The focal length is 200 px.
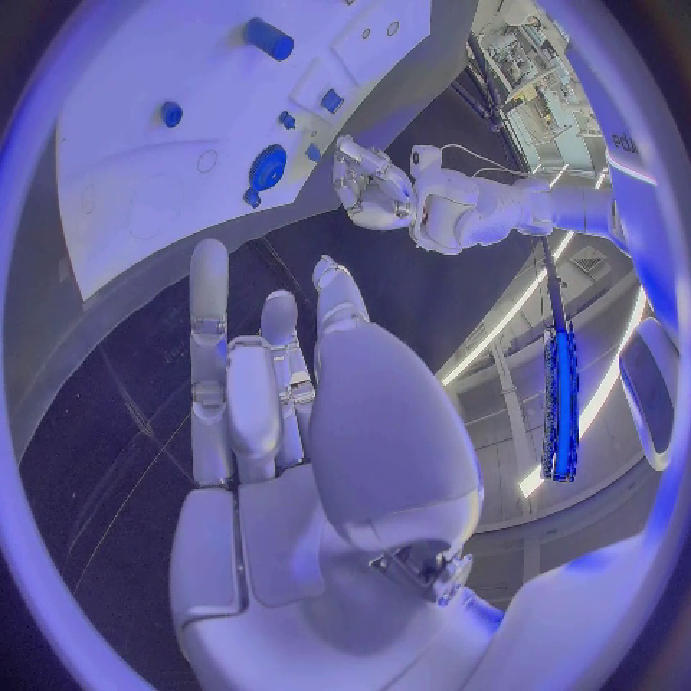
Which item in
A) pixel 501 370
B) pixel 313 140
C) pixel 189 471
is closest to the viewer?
pixel 313 140

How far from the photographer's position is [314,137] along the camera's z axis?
0.801ft

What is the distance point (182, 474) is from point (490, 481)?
2987mm

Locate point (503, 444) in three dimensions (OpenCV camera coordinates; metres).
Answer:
(2.158, 1.047, 1.894)

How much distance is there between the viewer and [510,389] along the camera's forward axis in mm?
1763

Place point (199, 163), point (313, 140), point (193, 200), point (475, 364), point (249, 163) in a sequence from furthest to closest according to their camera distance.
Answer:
point (475, 364)
point (313, 140)
point (249, 163)
point (193, 200)
point (199, 163)

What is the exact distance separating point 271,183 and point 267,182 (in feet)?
0.03

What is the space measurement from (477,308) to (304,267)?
3.743ft

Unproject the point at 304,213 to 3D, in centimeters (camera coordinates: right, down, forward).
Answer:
(-10.1, -30.3, 50.4)

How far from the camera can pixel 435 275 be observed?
3.550ft

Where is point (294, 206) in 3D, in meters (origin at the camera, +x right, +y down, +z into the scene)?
(-0.108, -0.265, 0.411)

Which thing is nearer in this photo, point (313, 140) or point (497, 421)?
point (313, 140)

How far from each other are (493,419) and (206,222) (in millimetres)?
3111

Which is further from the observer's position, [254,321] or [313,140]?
[254,321]

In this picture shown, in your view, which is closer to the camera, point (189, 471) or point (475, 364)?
point (189, 471)

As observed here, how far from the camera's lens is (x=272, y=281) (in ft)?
2.81

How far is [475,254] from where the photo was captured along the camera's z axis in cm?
102.1

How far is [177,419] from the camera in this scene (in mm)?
510

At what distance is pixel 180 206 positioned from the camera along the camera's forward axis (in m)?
0.14

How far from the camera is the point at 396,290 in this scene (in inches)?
43.39

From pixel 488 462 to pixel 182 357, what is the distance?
312.8cm

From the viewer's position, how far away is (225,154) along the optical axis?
0.478 feet

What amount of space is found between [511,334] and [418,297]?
272.4cm
